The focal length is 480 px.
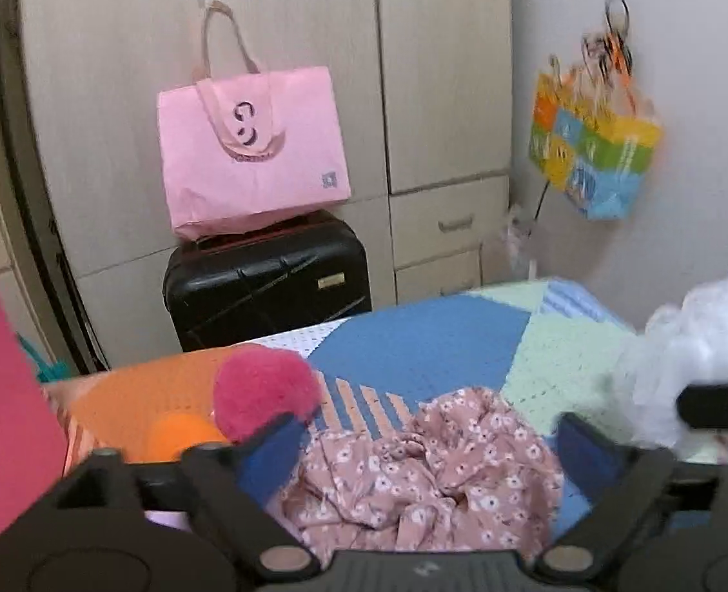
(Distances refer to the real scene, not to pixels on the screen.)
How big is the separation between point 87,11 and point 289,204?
1.816ft

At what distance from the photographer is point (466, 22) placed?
37.35 inches

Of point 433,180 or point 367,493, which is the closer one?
point 367,493

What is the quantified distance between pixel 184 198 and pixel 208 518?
0.767 metres

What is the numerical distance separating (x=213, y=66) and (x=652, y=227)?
87.8 cm

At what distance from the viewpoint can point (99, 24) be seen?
2.224 ft

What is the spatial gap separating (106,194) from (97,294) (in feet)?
0.681

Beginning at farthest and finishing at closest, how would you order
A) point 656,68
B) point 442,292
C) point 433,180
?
1. point 442,292
2. point 433,180
3. point 656,68

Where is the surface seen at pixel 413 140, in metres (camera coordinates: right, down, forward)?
(0.105, -0.349, 1.036)

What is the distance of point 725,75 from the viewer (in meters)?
0.531

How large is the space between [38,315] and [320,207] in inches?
29.37

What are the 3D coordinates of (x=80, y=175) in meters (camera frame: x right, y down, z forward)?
(-0.545, -0.229, 0.783)

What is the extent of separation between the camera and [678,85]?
0.626m

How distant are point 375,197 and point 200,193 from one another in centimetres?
42.5

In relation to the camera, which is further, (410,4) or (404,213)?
(404,213)

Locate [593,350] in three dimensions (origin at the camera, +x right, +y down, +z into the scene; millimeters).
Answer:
(145, 34, 279)

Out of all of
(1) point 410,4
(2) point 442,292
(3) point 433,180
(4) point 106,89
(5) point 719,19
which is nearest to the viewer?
(5) point 719,19

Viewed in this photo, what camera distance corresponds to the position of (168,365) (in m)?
0.311

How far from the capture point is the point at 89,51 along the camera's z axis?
27.28 inches

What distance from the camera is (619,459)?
3.67 inches

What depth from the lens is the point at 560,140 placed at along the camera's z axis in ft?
2.725

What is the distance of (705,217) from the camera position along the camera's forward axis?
651 mm

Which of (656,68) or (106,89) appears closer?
(656,68)
